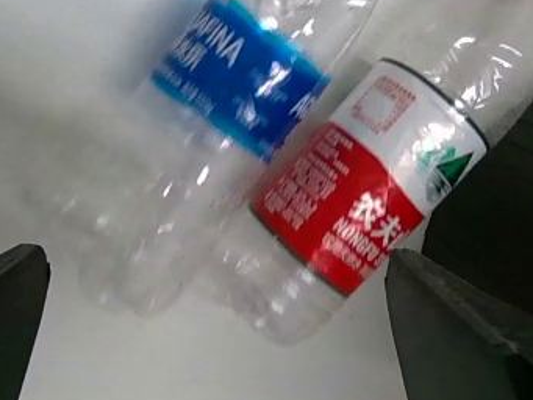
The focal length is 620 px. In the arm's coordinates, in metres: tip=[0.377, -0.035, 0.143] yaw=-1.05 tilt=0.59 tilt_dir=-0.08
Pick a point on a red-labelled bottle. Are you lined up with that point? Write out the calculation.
Red-labelled bottle: pixel (460, 72)
Going straight down, the gripper lands at: (116, 116)
Gap right in the picture: about 0.130 m
Gap up in the picture: about 0.020 m
Picture right, in the arm's axes = (cos(yaw), sin(yaw)) = (cos(-1.05), sin(-1.05)) = (0.498, -0.867)
Picture up, in the arm's axes = (-sin(yaw), cos(yaw)) = (0.867, 0.498)
Move = gap right * picture right + gap up * picture up = 0.130 * (0.498, -0.867) + 0.020 * (0.867, 0.498) = (0.082, -0.103) m
New position = tip + move = (0.377, -0.035) + (0.082, -0.103) = (0.459, -0.138) m
Length of the move = sqrt(0.082^2 + (-0.103)^2) = 0.132 m
Lined up (within 0.02 m)? 0.132 >= 0.02, so no
